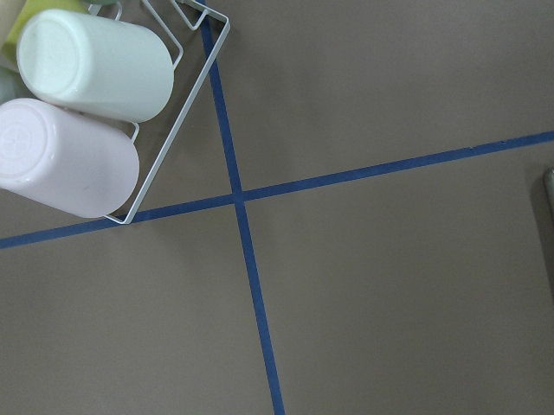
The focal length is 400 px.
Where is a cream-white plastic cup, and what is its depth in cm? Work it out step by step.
Position in the image: (64, 160)
Opposite edges: (47, 204), (78, 115)
Size in pixels = sqrt((78 - 47)**2 + (204 - 115)**2) = 94 px
Physical size ~ 6.2 cm
Distance = focal length * physical size / size in pixels = 400 * 6.2 / 94 = 26.4 cm
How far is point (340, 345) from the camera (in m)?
0.391
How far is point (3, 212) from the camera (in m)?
0.404
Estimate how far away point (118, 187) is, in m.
0.295
